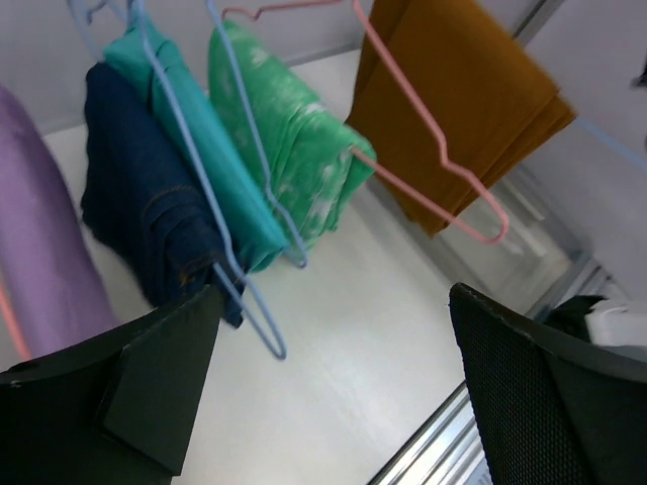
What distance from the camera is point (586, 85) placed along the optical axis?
0.71m

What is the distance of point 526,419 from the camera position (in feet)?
0.29

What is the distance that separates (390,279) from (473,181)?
272mm

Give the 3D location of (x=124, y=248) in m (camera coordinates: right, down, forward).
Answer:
(-0.257, 0.006, 0.495)

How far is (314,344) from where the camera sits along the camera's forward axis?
603mm

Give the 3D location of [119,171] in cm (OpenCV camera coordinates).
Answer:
(-18.8, -6.5, 35.3)

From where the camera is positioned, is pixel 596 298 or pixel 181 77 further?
pixel 596 298

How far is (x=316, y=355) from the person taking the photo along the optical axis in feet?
1.96

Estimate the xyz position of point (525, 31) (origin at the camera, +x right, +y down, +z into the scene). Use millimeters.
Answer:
(347, -373, 688)

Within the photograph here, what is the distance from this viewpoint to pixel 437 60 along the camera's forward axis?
1.524ft

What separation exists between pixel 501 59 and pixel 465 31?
0.170ft

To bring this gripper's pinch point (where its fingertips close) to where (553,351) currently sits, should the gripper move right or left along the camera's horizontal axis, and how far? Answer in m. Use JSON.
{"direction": "right", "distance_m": 0.047}

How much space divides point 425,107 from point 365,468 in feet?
1.61

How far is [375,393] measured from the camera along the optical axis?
598mm

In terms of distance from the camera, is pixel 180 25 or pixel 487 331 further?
pixel 180 25

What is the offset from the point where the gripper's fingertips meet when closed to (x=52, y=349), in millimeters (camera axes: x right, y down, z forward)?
(-164, 43, 81)

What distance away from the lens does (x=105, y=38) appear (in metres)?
0.58

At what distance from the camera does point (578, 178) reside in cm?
79.8

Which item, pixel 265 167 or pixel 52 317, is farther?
pixel 265 167

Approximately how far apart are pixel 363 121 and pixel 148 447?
546 millimetres

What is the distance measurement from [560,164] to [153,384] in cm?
90.5

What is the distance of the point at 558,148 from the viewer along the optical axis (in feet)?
2.62

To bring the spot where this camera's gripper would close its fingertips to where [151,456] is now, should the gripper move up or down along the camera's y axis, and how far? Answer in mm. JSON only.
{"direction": "down", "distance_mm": 33}

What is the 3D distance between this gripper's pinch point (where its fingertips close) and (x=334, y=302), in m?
0.50

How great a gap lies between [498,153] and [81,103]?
64.0 cm

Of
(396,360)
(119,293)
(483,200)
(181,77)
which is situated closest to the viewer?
(181,77)

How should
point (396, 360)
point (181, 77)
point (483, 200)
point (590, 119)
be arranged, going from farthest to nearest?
point (483, 200) > point (590, 119) > point (396, 360) > point (181, 77)
